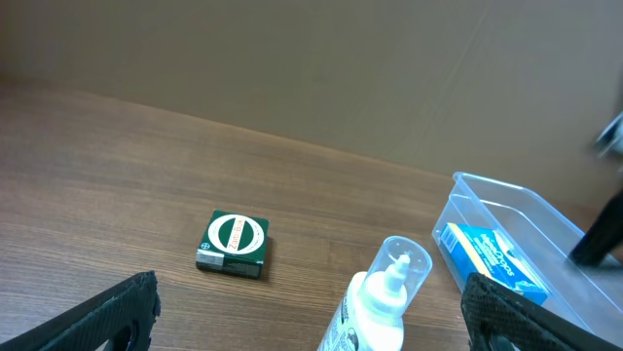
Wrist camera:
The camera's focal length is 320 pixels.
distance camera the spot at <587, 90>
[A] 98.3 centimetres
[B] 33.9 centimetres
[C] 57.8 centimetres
C
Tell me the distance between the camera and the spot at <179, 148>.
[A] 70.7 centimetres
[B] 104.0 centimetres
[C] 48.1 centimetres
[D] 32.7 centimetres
C
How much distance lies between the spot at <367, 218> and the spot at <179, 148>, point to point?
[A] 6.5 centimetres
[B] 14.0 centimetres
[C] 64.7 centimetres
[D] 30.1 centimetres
D
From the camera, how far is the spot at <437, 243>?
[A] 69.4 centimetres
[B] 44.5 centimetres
B
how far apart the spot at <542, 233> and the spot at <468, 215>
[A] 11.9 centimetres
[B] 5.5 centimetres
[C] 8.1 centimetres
A
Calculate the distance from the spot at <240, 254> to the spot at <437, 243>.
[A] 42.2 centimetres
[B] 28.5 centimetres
B
